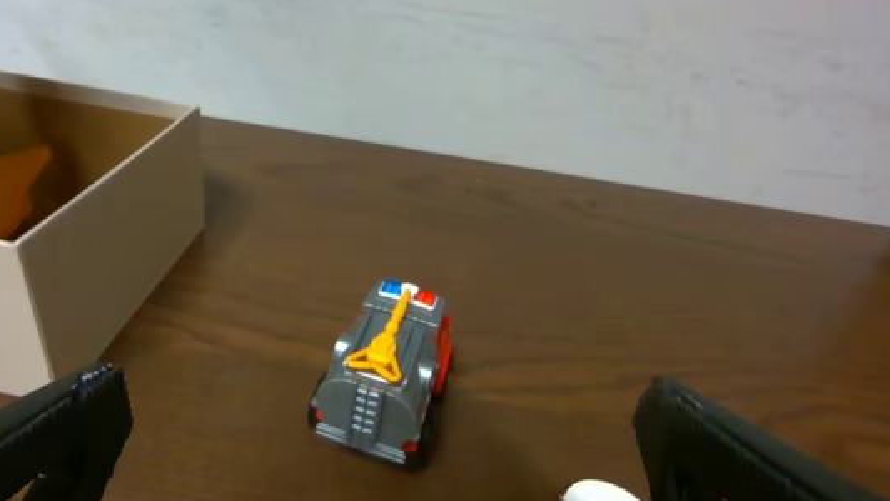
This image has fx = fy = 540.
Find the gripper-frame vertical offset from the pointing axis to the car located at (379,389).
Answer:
It's 0.096 m down.
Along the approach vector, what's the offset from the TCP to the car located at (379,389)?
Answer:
I'd say 0.111 m.
